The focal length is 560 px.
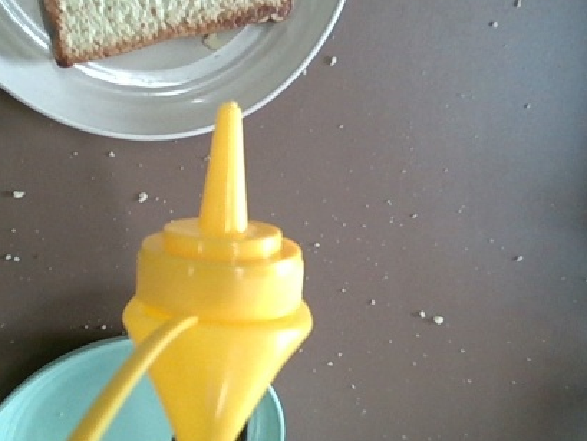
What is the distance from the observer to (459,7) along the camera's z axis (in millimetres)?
335

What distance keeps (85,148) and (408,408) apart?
12.90 inches

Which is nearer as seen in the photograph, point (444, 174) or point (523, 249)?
point (444, 174)

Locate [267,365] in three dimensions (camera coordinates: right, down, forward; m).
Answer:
(-0.006, 0.032, 0.122)

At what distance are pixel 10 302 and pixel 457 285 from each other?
30.6 centimetres

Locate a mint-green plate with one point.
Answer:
[66,430]

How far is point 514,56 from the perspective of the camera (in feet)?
1.188

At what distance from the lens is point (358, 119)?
338 mm

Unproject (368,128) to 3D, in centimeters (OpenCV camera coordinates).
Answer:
(4.5, -5.6, 34.3)

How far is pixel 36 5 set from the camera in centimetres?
24.1

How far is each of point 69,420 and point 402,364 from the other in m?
0.245

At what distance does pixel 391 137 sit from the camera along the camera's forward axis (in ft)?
1.151

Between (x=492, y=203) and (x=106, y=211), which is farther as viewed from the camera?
(x=492, y=203)

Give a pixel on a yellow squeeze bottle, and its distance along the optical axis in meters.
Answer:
(221,300), 0.117 meters

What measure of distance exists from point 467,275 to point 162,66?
270mm

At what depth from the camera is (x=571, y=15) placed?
0.366 meters

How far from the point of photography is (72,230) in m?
0.297

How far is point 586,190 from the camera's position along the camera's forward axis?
434mm

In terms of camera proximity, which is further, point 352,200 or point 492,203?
point 492,203
